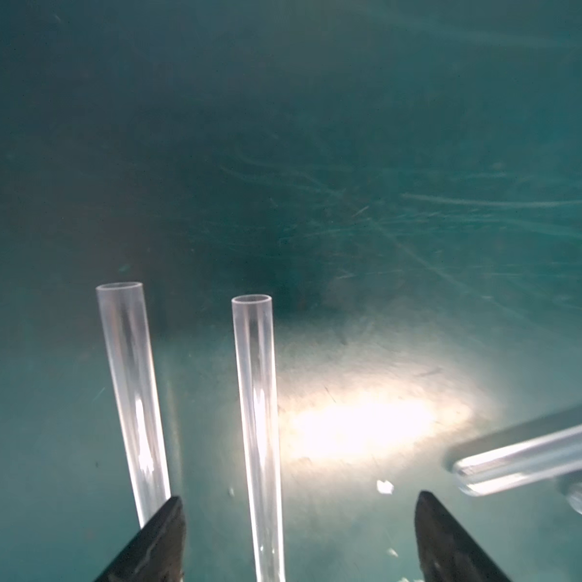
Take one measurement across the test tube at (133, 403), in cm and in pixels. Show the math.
Real size ≈ 1.8 cm
Edge pixels: (117, 406), (157, 400)
Size in pixels = √((157 − 117)² + (406 − 400)²) = 40 px
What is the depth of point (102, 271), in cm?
12.8
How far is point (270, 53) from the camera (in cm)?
11.1
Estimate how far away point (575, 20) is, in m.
0.111
